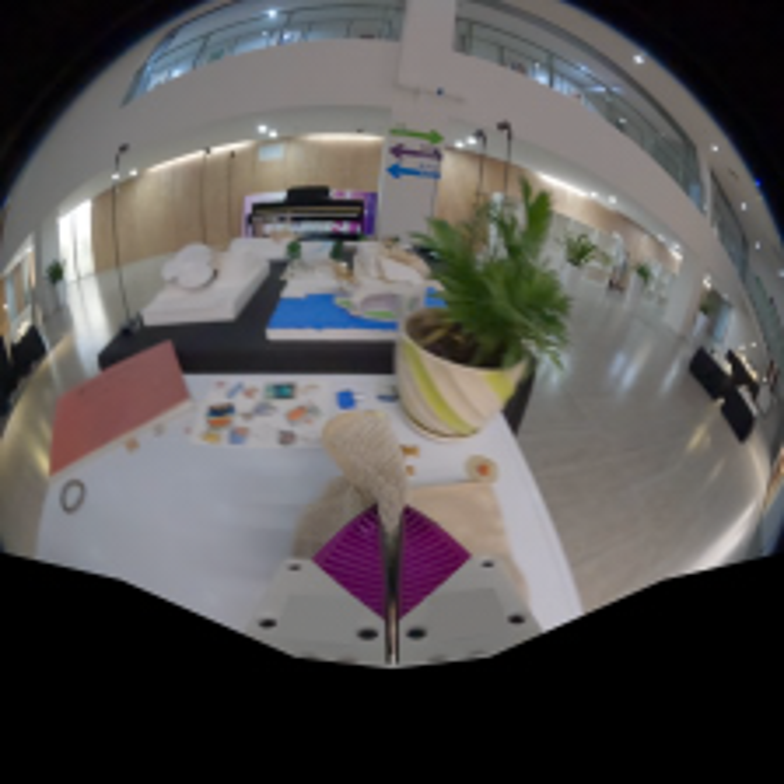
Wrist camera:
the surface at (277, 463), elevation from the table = 0.0 centimeters
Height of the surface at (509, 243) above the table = 28.2 centimeters
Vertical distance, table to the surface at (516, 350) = 16.9 centimeters
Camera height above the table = 32.9 centimeters
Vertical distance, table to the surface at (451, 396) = 10.5 centimeters
